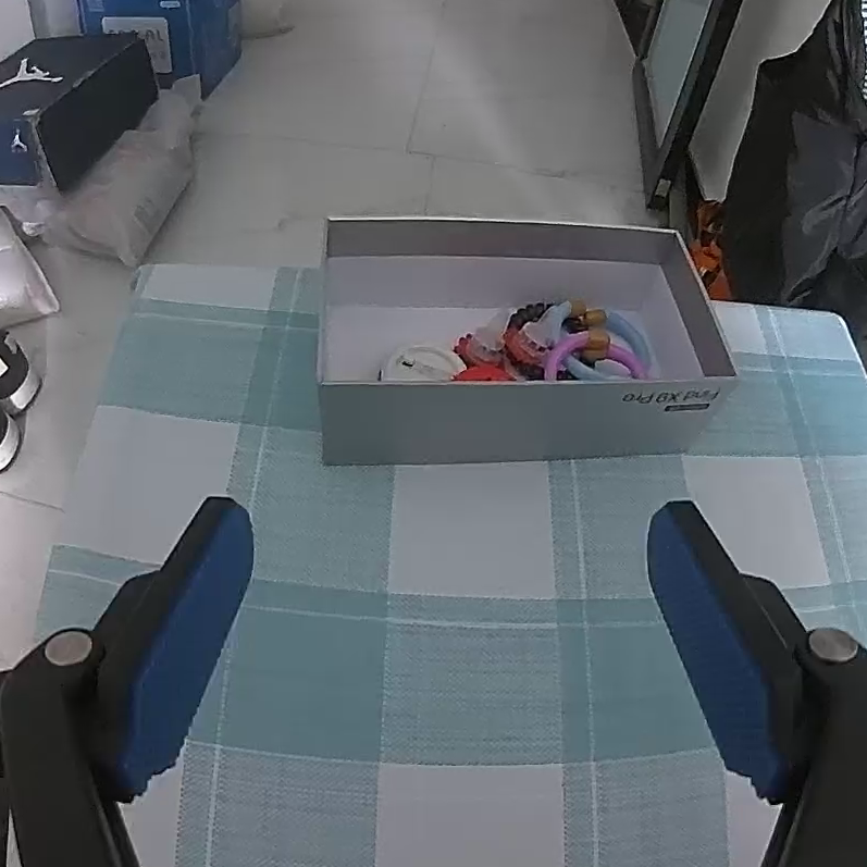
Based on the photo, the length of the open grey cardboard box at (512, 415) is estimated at 199mm.
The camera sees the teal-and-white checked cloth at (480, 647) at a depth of 249mm.
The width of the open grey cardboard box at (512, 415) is 116mm.
